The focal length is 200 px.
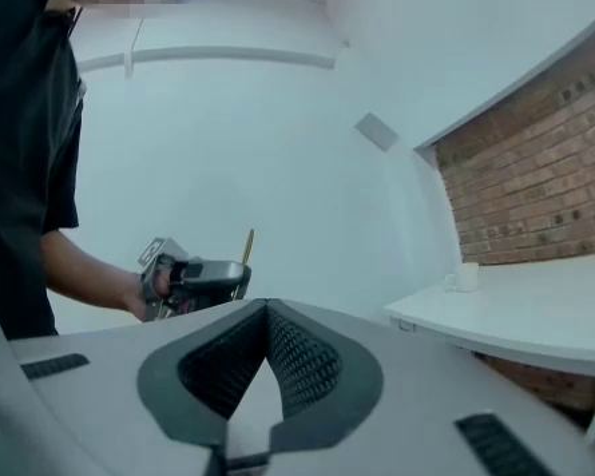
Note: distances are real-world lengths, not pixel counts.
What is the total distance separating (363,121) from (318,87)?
35.1cm

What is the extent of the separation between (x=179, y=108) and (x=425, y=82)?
3.981 feet

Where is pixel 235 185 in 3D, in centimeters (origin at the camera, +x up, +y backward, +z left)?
(21.6, -78.7, 25.3)

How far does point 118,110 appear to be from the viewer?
2.075 ft

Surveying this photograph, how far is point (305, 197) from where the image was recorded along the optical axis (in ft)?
2.886

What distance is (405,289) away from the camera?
0.988 metres

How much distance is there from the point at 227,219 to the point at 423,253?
941 mm

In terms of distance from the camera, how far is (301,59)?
0.981 meters

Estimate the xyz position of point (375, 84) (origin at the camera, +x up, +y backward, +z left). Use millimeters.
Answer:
(908, -998, -502)

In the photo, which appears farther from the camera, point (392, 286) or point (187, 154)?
point (392, 286)

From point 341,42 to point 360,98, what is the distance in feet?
2.045

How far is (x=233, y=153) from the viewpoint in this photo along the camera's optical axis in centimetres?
79.9

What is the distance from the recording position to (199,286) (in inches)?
8.66

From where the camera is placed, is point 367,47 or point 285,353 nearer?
point 285,353

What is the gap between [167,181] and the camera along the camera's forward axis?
2.285 ft

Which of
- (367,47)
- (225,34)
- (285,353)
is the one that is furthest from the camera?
(367,47)

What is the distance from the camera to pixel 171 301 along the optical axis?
9.19 inches

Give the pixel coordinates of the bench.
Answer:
(555,328)
